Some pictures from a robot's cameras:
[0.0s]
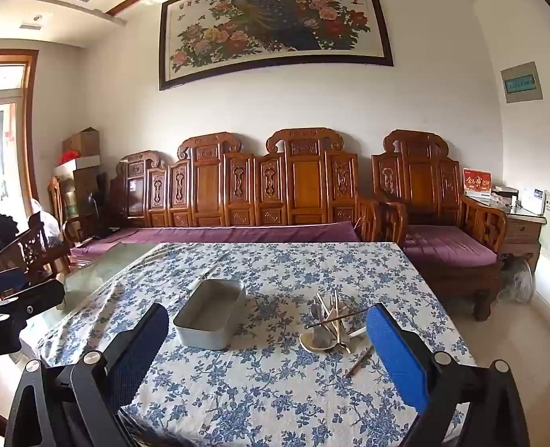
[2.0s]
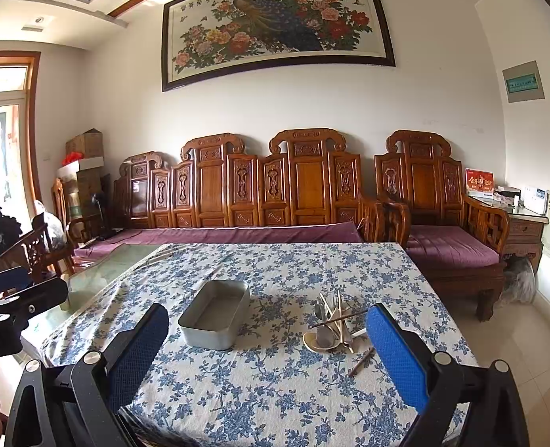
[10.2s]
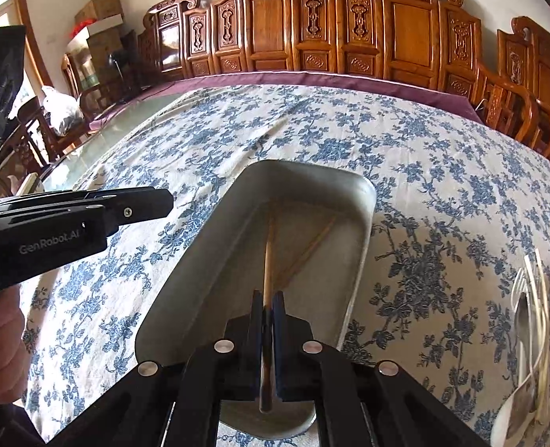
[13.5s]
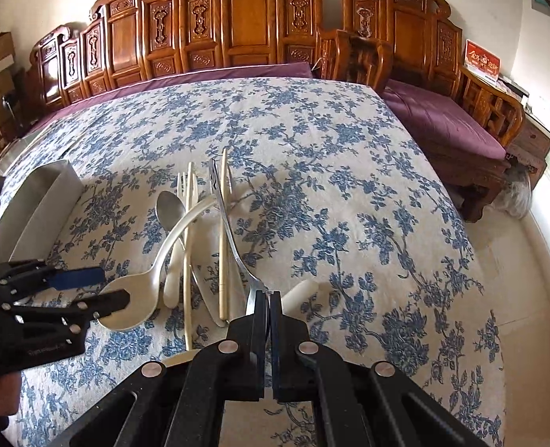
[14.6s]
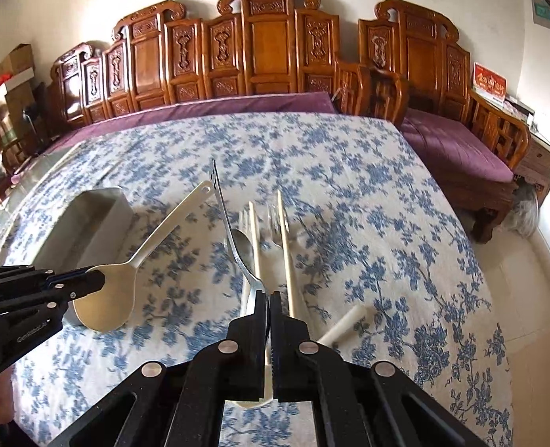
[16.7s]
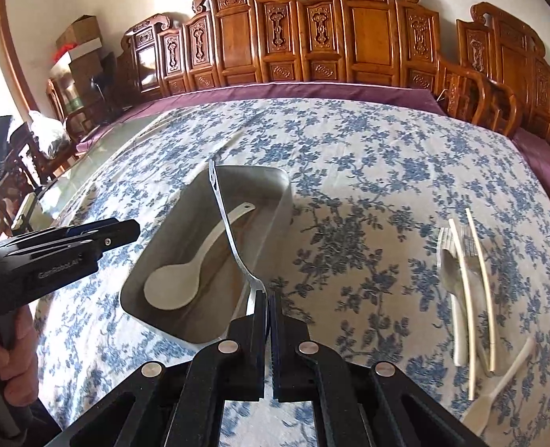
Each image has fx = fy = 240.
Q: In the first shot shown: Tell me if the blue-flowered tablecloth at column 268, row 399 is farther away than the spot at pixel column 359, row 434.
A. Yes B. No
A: A
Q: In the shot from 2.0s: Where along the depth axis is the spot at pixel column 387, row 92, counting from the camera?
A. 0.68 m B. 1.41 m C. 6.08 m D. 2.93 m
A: B
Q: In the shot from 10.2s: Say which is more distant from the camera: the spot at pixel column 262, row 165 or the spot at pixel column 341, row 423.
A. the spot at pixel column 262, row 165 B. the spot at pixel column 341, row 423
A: A
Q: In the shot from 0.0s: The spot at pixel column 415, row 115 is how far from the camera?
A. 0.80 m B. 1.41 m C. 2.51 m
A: B
